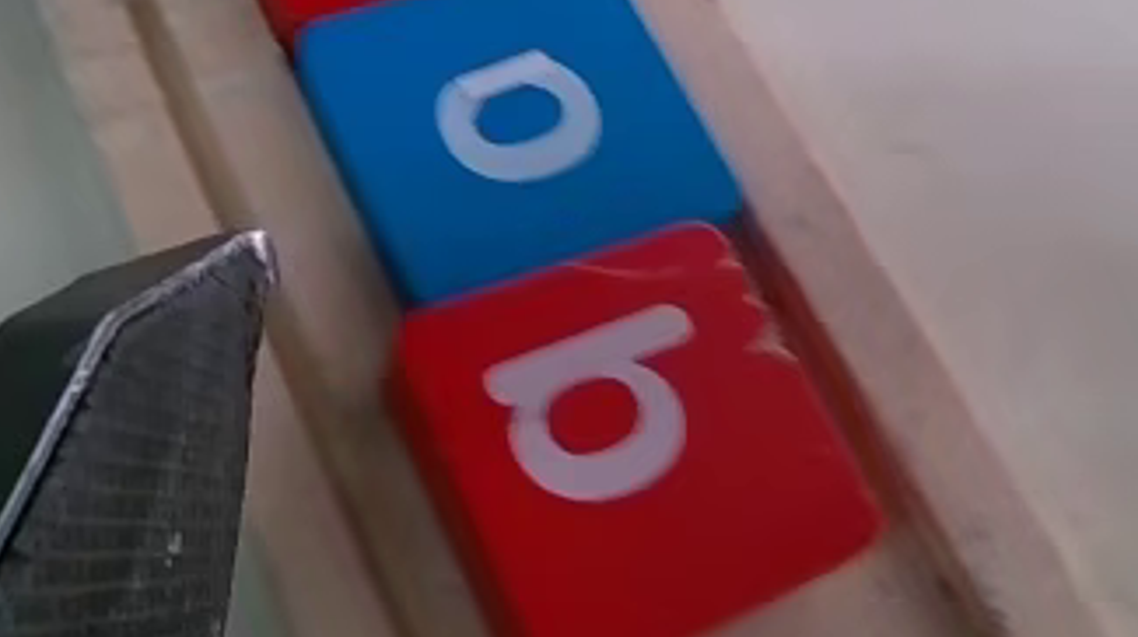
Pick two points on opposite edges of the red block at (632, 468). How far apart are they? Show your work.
Real span ≈ 3.1 cm
Edges: (536, 276), (713, 629)
Apparent span = √((713 - 536)² + (629 - 276)²) = 395 px
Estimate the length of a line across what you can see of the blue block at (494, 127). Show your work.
Real span ≈ 3.2 cm
Edges: (345, 171), (674, 76)
Apparent span = √((674 - 345)² + (171 - 76)²) = 342 px
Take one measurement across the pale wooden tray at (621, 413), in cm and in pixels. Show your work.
Real span ≈ 6.1 cm
Edges: (289, 615), (873, 260)
Apparent span = √((873 - 289)² + (615 - 260)²) = 683 px
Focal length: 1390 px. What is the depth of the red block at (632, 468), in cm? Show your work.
Depth = focal length · real span / apparent span = 1390 · 3.1 / 395 = 10.9 cm
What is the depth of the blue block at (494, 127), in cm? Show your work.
Depth = focal length · real span / apparent span = 1390 · 3.2 / 342 = 13.0 cm
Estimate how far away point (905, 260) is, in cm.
13.3
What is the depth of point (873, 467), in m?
0.12
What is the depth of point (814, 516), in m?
0.11
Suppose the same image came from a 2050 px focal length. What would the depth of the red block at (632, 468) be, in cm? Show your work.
Depth = focal length · real span / apparent span = 2050 · 3.1 / 395 = 16.1 cm
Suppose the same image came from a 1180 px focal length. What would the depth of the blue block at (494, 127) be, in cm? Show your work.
Depth = focal length · real span / apparent span = 1180 · 3.2 / 342 = 11.0 cm
